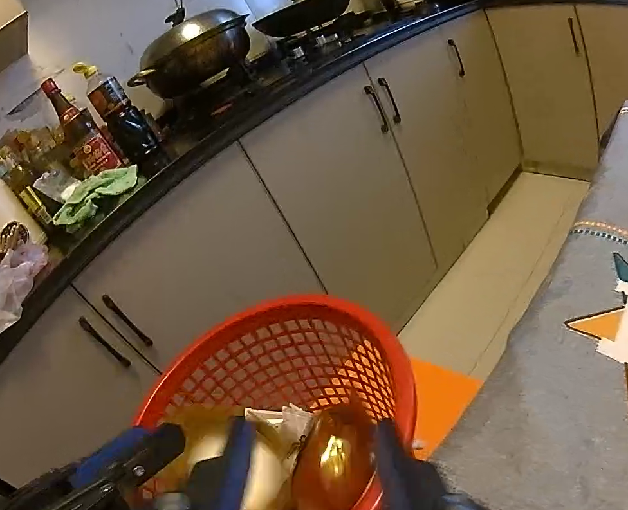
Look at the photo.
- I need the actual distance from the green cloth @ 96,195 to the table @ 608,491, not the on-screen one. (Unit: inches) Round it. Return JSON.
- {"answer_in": 31}
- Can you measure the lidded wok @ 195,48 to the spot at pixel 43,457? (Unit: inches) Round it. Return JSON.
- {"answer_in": 36}
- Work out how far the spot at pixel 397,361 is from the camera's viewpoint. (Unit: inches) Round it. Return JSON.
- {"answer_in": 8}
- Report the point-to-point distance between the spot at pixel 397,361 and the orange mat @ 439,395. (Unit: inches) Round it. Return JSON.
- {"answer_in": 8}
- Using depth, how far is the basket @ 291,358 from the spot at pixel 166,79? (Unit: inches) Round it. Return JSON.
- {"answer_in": 33}
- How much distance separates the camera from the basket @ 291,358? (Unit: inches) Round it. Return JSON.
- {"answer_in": 12}
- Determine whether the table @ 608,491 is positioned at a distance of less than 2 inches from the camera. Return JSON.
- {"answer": false}
